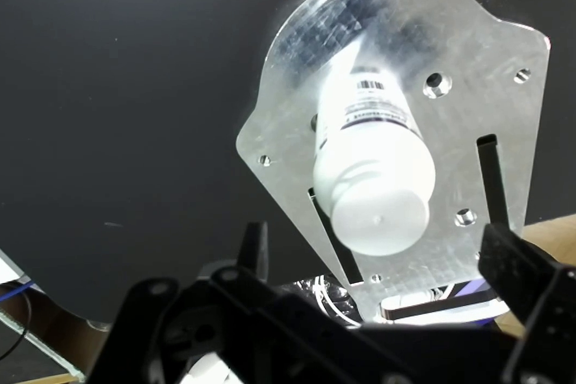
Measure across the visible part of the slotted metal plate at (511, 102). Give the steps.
True span ≈ 19.1 cm
Edge pixels: (239, 131), (531, 175)
Span in pixels = √((531 − 239)² + (175 − 131)²) = 295 px
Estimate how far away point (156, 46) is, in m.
0.25
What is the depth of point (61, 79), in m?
0.26
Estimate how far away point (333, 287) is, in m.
0.35
